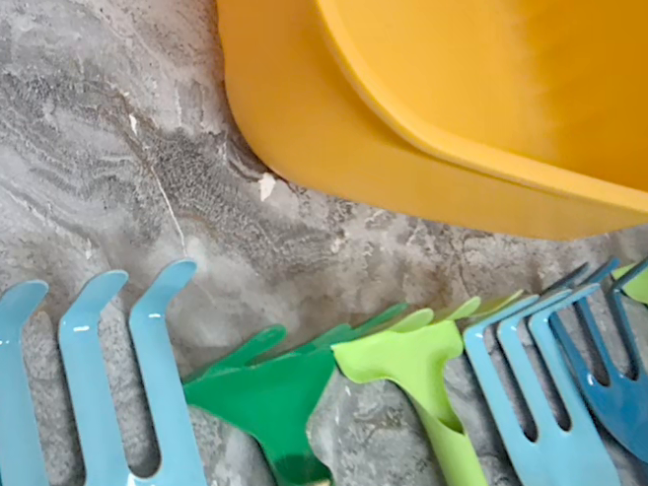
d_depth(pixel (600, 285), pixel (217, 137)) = 0.135 metres
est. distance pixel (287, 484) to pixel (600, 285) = 0.225 metres
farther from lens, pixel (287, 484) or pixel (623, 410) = pixel (623, 410)
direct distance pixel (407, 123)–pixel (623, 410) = 0.209 metres
